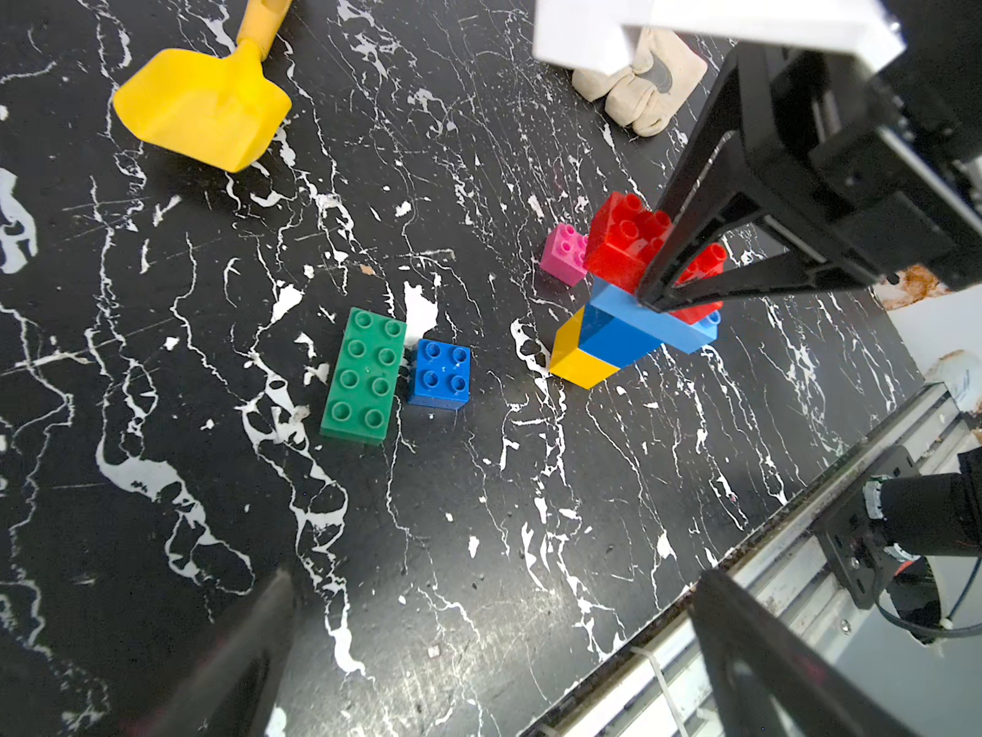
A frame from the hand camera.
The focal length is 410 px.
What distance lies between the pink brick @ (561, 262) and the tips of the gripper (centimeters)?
24.2cm away.
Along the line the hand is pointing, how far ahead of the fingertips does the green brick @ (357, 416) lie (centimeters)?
That'd be 10.9cm.
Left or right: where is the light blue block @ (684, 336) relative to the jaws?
That's right.
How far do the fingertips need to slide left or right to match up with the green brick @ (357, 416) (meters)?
From here, 0.070m to the left.
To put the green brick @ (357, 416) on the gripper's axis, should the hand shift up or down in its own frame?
Shift down.
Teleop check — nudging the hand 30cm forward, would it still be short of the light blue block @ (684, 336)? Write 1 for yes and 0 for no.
0
